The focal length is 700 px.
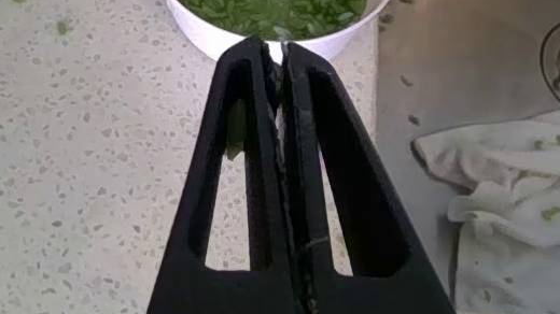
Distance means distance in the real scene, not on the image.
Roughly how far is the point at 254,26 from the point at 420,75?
0.275m

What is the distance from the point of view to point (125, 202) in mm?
324

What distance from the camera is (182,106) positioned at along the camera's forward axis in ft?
1.141

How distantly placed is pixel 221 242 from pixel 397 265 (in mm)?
230

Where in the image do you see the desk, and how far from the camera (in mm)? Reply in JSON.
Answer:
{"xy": [2, 156], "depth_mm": 328}

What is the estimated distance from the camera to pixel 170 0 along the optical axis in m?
0.316

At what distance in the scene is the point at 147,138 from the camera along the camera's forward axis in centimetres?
33.8

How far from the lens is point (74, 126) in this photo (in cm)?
33.8

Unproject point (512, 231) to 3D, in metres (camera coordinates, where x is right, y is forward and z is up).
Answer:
(0.147, 0.469, -0.047)

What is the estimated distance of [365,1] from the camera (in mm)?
341

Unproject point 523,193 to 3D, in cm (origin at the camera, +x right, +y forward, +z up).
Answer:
(15.9, 47.8, -2.2)

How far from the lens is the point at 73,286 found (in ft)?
1.004

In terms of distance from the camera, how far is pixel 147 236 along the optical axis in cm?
31.8
